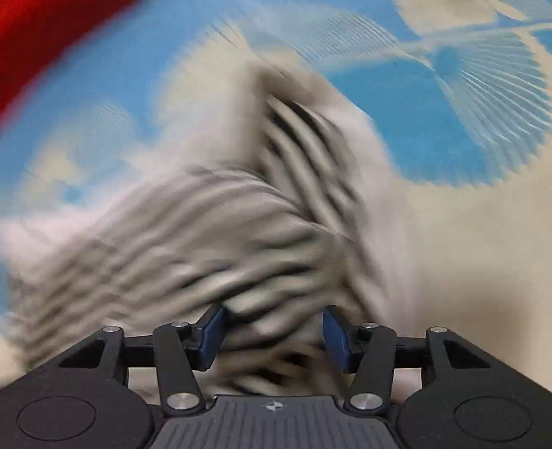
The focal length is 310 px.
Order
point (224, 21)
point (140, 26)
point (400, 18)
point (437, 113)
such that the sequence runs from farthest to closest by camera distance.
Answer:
point (140, 26)
point (224, 21)
point (400, 18)
point (437, 113)

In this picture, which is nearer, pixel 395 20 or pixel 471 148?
pixel 471 148

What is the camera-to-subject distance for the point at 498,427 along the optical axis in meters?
0.039

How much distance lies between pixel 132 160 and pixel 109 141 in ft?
0.224

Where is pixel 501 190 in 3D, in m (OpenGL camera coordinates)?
(0.167, 0.028, -0.187)

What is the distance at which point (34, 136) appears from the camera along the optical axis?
0.462 meters

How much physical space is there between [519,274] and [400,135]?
0.459 ft

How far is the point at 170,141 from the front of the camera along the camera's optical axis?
0.307 m

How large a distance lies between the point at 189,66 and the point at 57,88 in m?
0.405

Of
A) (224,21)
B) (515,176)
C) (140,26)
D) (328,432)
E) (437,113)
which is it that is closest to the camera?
(328,432)

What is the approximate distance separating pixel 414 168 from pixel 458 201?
0.041m

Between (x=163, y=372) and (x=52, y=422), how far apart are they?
3.2cm

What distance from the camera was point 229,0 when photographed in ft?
1.258

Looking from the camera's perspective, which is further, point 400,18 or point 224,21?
point 224,21

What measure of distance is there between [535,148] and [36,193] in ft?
2.045

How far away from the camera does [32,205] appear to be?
37.9 centimetres

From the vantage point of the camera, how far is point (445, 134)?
21.5cm

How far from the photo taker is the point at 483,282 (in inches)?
6.79

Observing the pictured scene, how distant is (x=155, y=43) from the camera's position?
0.405 m

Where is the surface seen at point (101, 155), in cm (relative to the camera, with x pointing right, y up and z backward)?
(-22.1, 9.0, -34.6)

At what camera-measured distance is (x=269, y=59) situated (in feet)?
0.994

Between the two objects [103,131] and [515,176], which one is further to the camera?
[103,131]

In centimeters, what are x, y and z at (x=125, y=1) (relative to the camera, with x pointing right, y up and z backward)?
(-31.9, 48.2, -47.9)
